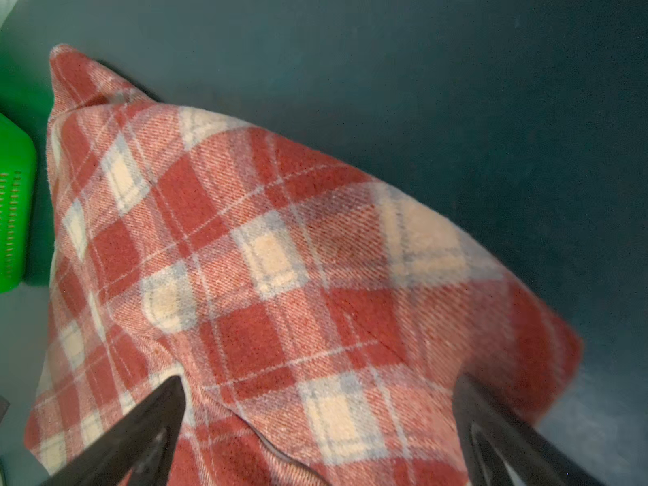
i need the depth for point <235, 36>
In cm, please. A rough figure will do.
Approx. 18 centimeters
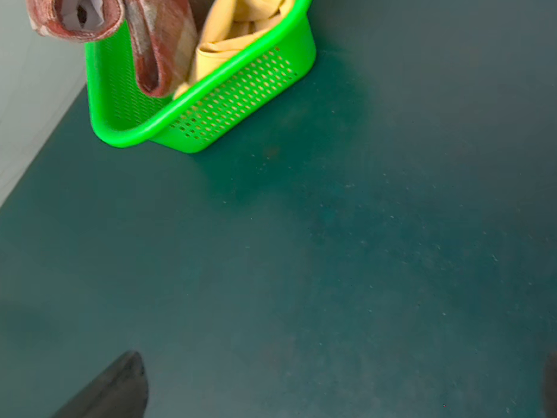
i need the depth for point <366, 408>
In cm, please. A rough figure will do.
Approx. 31 centimeters
